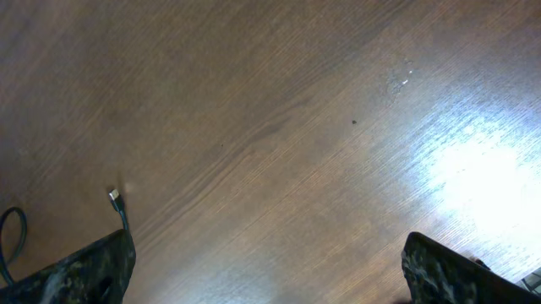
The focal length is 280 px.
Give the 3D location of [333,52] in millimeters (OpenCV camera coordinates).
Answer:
(77, -116, 324)

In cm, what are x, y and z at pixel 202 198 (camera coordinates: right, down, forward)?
(-9.0, 6.5, 37.8)

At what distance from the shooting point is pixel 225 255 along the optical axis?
396 millimetres

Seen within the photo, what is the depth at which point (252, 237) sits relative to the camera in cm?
38.7

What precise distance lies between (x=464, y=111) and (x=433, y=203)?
121 mm

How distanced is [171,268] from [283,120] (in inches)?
10.87

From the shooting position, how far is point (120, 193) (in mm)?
385

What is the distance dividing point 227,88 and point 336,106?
0.137 metres

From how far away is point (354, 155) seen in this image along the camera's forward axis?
350 mm

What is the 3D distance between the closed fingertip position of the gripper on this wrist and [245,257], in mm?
324

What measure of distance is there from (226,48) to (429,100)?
253 millimetres

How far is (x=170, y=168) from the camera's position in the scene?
0.371 meters

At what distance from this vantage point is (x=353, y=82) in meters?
0.330

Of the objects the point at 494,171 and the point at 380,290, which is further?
the point at 380,290

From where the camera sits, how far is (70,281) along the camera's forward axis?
0.065m

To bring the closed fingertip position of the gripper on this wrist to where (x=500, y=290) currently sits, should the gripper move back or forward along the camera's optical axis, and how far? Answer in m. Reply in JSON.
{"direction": "back", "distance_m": 0.035}

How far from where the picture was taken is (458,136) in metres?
0.336

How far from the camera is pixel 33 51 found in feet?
1.142

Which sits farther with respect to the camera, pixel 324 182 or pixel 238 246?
pixel 238 246

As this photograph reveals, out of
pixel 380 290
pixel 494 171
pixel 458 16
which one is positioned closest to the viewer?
pixel 458 16

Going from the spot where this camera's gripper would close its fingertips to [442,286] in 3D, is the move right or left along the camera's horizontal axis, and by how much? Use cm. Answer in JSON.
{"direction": "right", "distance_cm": 5.0}

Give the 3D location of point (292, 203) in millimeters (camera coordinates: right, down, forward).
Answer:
(32, 72, 371)

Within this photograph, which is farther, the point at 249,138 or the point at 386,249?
the point at 386,249

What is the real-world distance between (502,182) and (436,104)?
0.136 m

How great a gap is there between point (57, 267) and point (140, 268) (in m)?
0.399

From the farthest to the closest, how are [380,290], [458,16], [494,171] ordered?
[380,290] > [494,171] > [458,16]

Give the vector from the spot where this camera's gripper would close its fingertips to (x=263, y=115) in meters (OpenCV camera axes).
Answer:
(-0.006, -0.080, 0.252)
